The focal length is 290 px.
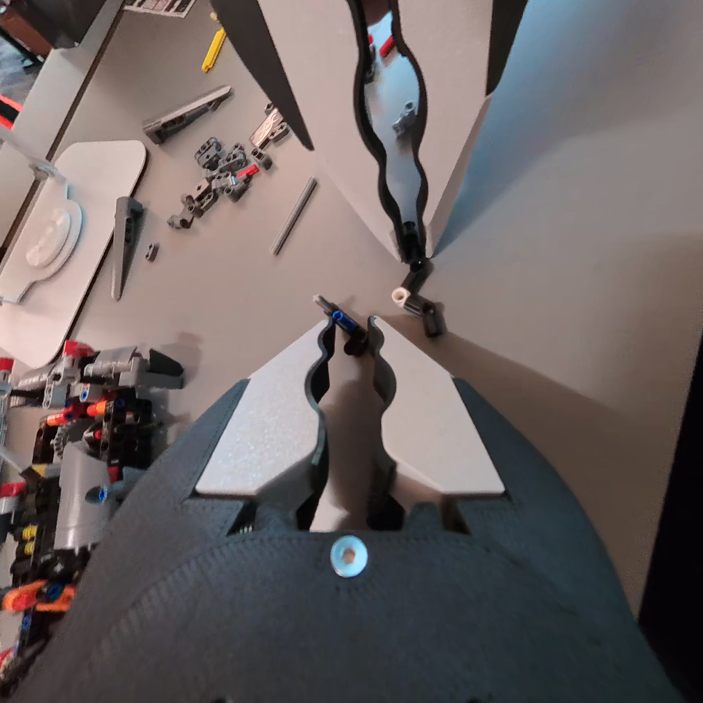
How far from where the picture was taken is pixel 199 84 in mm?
270

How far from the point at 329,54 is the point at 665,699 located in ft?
0.51

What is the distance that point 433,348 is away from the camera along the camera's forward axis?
141mm

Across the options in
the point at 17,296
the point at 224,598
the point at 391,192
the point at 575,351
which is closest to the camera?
the point at 224,598

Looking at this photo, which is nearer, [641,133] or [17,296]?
[641,133]

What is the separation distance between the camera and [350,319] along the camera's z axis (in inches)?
6.02

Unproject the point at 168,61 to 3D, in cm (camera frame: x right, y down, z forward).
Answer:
(-18.6, -29.5, 30.0)

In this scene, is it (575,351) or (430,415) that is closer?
(430,415)

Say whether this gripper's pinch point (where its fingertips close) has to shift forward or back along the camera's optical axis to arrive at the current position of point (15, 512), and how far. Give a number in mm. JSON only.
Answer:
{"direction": "forward", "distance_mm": 24}

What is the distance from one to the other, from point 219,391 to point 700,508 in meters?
0.22

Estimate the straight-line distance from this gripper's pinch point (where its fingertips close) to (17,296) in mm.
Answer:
354

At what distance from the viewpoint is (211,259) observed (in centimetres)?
21.2

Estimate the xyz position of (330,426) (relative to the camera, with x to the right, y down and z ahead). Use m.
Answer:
(-0.011, 0.038, 0.151)

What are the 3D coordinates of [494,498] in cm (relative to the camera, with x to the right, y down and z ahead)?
(3.0, 3.1, 6.2)

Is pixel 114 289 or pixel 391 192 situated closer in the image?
pixel 391 192

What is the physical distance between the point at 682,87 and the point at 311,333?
191mm

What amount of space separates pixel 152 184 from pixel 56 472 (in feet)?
0.78

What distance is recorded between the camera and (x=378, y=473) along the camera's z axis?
12.8 cm

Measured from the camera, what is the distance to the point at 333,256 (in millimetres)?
174

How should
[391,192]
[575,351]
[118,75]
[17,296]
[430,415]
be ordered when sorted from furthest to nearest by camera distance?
[118,75], [17,296], [391,192], [575,351], [430,415]

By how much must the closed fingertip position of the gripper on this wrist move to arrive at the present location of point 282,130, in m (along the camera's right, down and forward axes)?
(-0.049, -0.140, 0.056)

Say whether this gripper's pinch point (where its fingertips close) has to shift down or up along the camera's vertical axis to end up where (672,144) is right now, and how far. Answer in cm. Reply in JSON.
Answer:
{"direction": "up", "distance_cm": 7.1}

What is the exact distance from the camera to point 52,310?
267mm

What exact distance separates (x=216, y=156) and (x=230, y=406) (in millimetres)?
228

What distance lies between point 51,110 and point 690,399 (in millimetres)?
678

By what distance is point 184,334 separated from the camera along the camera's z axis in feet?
0.67

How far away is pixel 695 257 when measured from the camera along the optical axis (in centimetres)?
11.2
